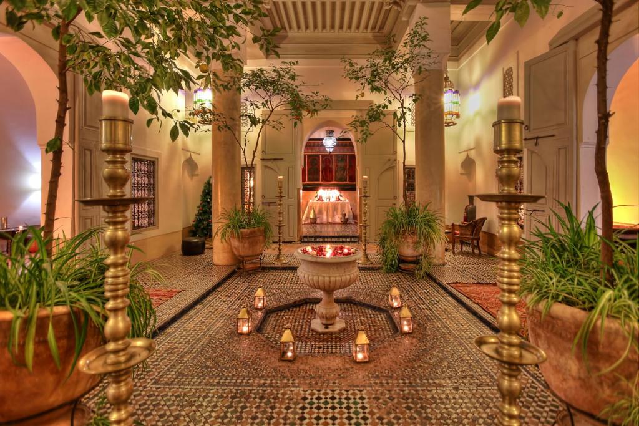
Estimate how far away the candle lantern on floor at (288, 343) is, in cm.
230.9
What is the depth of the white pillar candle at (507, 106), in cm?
98.7
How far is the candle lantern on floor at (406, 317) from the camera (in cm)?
273.2
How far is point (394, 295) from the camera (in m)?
3.34
